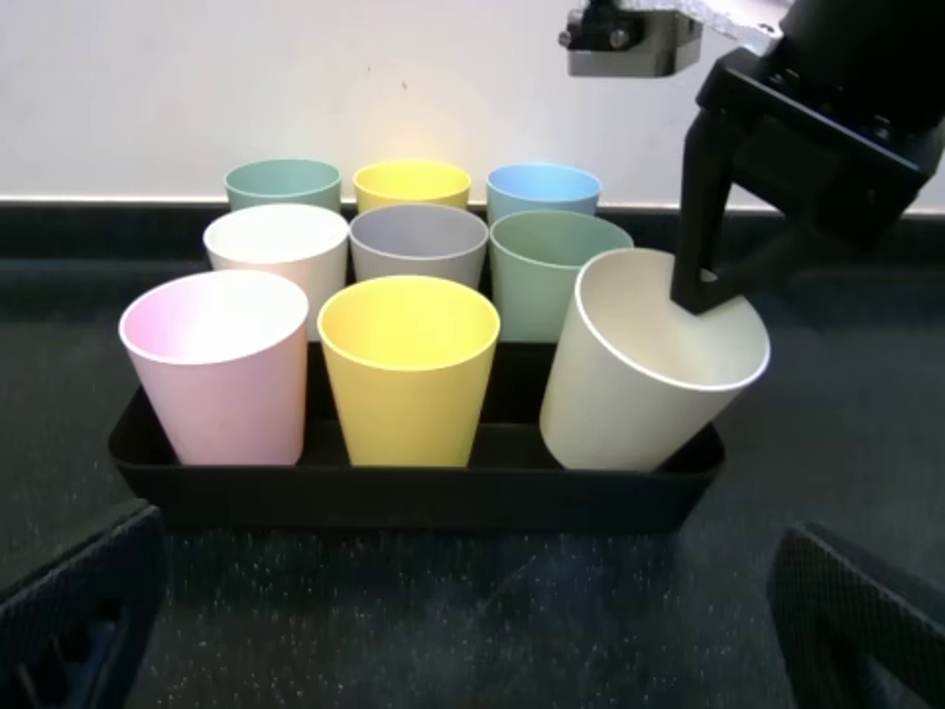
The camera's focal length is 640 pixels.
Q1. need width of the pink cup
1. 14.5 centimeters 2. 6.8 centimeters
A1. 2. 6.8 centimeters

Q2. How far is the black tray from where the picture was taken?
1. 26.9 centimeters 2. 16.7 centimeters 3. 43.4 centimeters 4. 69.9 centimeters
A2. 1. 26.9 centimeters

